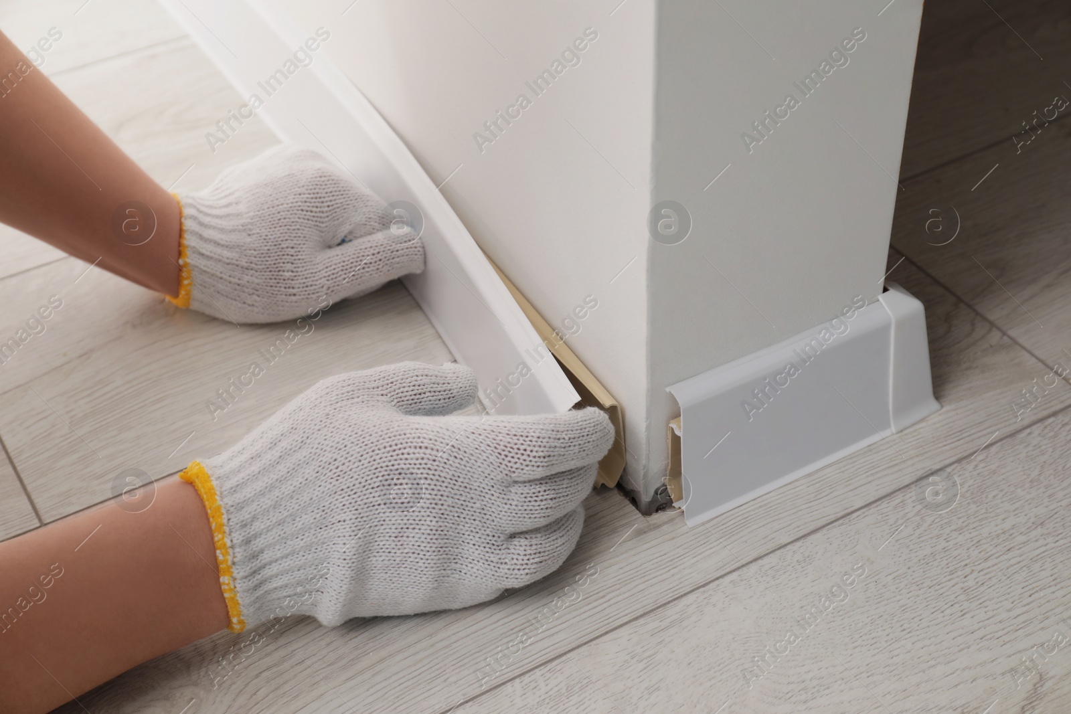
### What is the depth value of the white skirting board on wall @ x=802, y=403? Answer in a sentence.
From the viewpoint of this photo, the white skirting board on wall @ x=802, y=403 is 26.9 inches away.

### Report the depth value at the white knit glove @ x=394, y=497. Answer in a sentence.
Looking through the camera, the white knit glove @ x=394, y=497 is about 24.9 inches away.

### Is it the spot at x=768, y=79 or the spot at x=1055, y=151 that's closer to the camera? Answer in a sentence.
Of the spot at x=768, y=79 and the spot at x=1055, y=151, the lower depth value goes to the spot at x=768, y=79.

